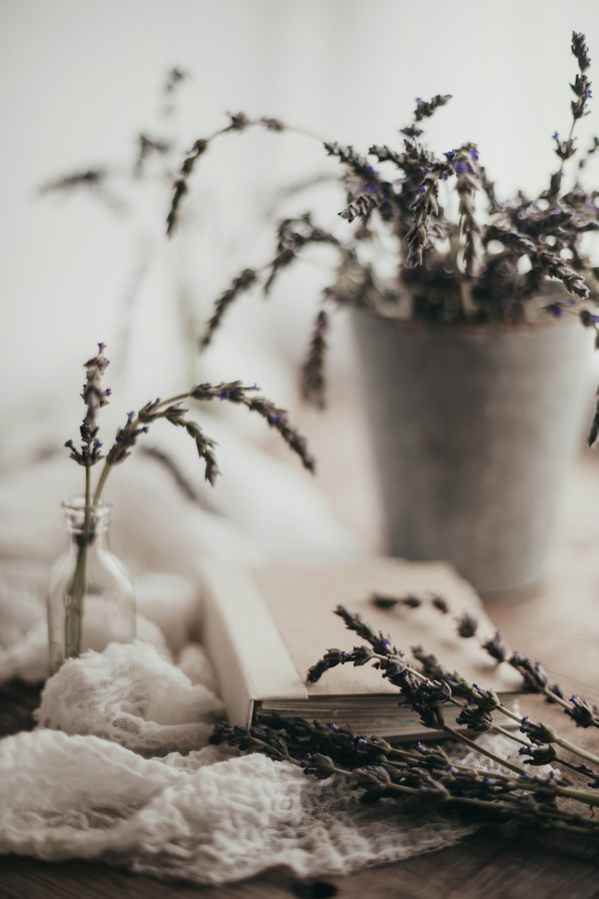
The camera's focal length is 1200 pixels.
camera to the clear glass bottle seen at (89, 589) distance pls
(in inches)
22.9 inches
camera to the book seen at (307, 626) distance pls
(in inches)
23.7 inches
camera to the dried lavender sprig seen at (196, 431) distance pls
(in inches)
21.2 inches
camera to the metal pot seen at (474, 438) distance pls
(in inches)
27.6 inches
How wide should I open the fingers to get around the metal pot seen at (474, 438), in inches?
6.2 inches
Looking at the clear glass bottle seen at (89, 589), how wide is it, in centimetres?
4.0 centimetres
